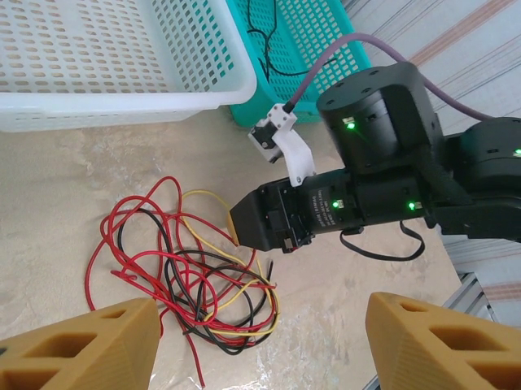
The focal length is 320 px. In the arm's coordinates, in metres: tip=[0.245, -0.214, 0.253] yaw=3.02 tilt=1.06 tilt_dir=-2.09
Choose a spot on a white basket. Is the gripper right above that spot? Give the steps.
White basket: at (85, 62)
Spot straight below the gripper: (101, 337)
Offset right in the image: about -0.078 m
Offset up in the image: about 0.268 m
Image right, in the arm's axes = (cos(yaw), sin(yaw)) = (cos(3.02), sin(3.02)) = (-0.993, 0.121)
Image up, in the arm's axes = (-sin(yaw), cos(yaw)) = (-0.121, -0.993)
Move = offset right * image right + offset up * image up = -0.078 * (-0.993, 0.121) + 0.268 * (-0.121, -0.993) = (0.045, -0.276) m
Goal = tip + move = (0.245, -0.214) + (0.045, -0.276) = (0.290, -0.490) m
Length of the move = sqrt(0.045^2 + (-0.276)^2) = 0.280 m
Lined up (within 0.02 m)? 0.280 >= 0.02, so no
